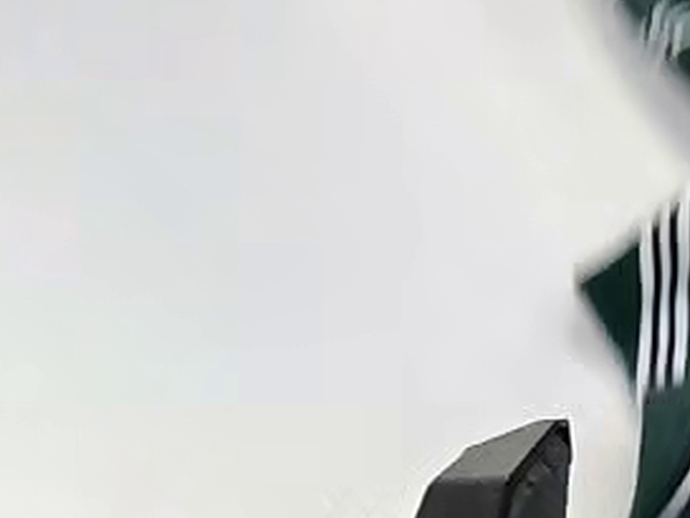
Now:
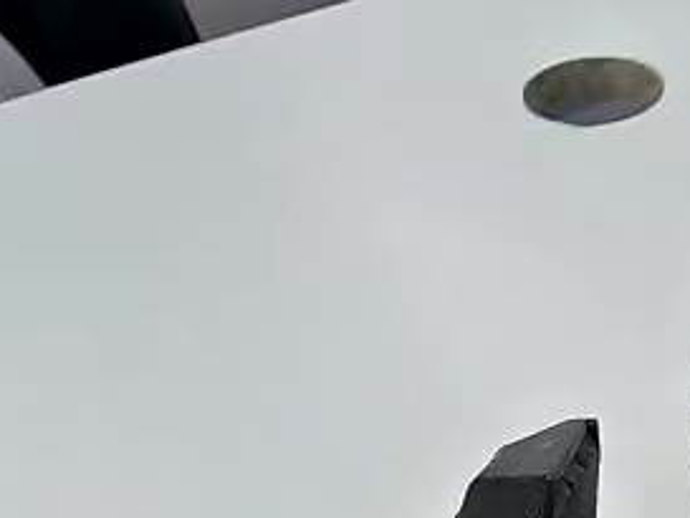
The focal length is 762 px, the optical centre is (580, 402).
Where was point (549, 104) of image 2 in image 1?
out of view
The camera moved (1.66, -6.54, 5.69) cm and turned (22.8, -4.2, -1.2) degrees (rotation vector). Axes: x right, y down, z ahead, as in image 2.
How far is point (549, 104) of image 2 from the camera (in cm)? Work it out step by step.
Same point in image 1: out of view, so can't triangulate
Estimated depth: about 31.3 cm
